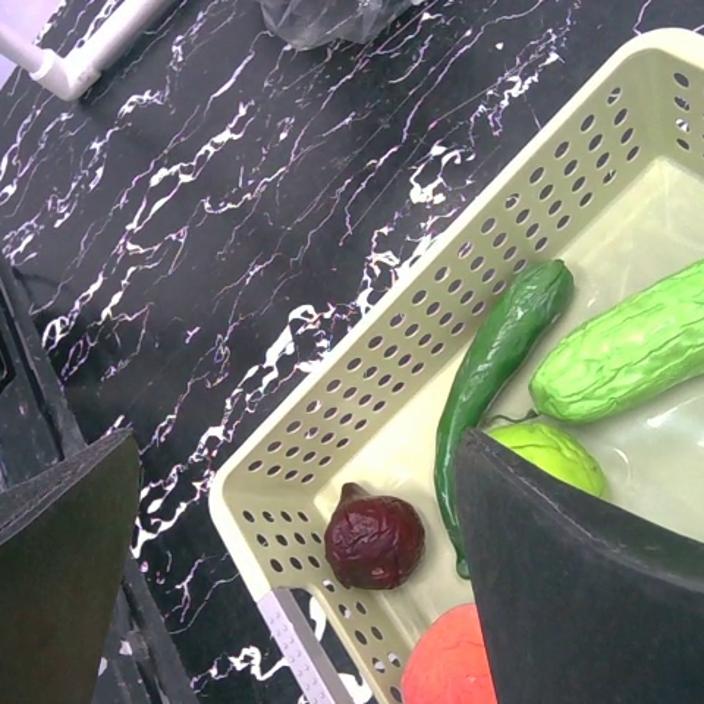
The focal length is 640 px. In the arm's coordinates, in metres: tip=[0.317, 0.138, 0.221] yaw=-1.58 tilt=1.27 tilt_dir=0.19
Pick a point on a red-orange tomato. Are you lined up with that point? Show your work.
Red-orange tomato: at (459, 673)
Going straight down, the gripper lands at: (519, 513)
Gap right in the picture ~ -0.016 m
Gap up in the picture ~ -0.067 m
Picture right, in the arm's axes = (cos(yaw), sin(yaw)) = (cos(-1.58), sin(-1.58)) = (-0.009, -1.000)
Picture up, in the arm's axes = (-sin(yaw), cos(yaw)) = (1.000, -0.009)
Move = gap right * picture right + gap up * picture up = -0.016 * (-0.009, -1.000) + (-0.067) * (1.000, -0.009) = (-0.067, 0.017) m
New position = tip + move = (0.317, 0.138) + (-0.067, 0.017) = (0.250, 0.155) m
Length of the move = sqrt((-0.067)**2 + 0.017**2) = 0.069 m
Lined up (within 0.02 m)? 0.069 >= 0.02, so no
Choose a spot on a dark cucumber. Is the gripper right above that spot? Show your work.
Dark cucumber: at (528, 308)
Going straight down, the gripper lands at: (519, 513)
Gap right in the picture ~ 0.024 m
Gap up in the picture ~ 0.093 m
Picture right, in the arm's axes = (cos(yaw), sin(yaw)) = (cos(-1.58), sin(-1.58)) = (-0.009, -1.000)
Picture up, in the arm's axes = (-sin(yaw), cos(yaw)) = (1.000, -0.009)
Move = gap right * picture right + gap up * picture up = 0.024 * (-0.009, -1.000) + 0.093 * (1.000, -0.009) = (0.093, -0.025) m
New position = tip + move = (0.317, 0.138) + (0.093, -0.025) = (0.410, 0.113) m
Length of the move = sqrt(0.093**2 + (-0.025)**2) = 0.096 m
Lined up (within 0.02 m)? 0.096 >= 0.02, so no
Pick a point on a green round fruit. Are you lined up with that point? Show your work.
Green round fruit: at (537, 440)
Going straight down, the gripper lands at: (519, 513)
Gap right in the picture ~ 0.025 m
Gap up in the picture ~ 0.023 m
Picture right, in the arm's axes = (cos(yaw), sin(yaw)) = (cos(-1.58), sin(-1.58)) = (-0.009, -1.000)
Picture up, in the arm's axes = (-sin(yaw), cos(yaw)) = (1.000, -0.009)
Move = gap right * picture right + gap up * picture up = 0.025 * (-0.009, -1.000) + 0.023 * (1.000, -0.009) = (0.023, -0.025) m
New position = tip + move = (0.317, 0.138) + (0.023, -0.025) = (0.340, 0.113) m
Length of the move = sqrt(0.023**2 + (-0.025)**2) = 0.034 m
Lined up (within 0.02 m)? 0.034 >= 0.02, so no
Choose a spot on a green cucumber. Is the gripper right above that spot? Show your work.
Green cucumber: at (684, 329)
Going straight down, the gripper lands at: (519, 513)
Gap right in the picture ~ 0.085 m
Gap up in the picture ~ 0.064 m
Picture right, in the arm's axes = (cos(yaw), sin(yaw)) = (cos(-1.58), sin(-1.58)) = (-0.009, -1.000)
Picture up, in the arm's axes = (-sin(yaw), cos(yaw)) = (1.000, -0.009)
Move = gap right * picture right + gap up * picture up = 0.085 * (-0.009, -1.000) + 0.064 * (1.000, -0.009) = (0.063, -0.086) m
New position = tip + move = (0.317, 0.138) + (0.063, -0.086) = (0.380, 0.052) m
Length of the move = sqrt(0.063**2 + (-0.086)**2) = 0.107 m
Lined up (within 0.02 m)? 0.107 >= 0.02, so no
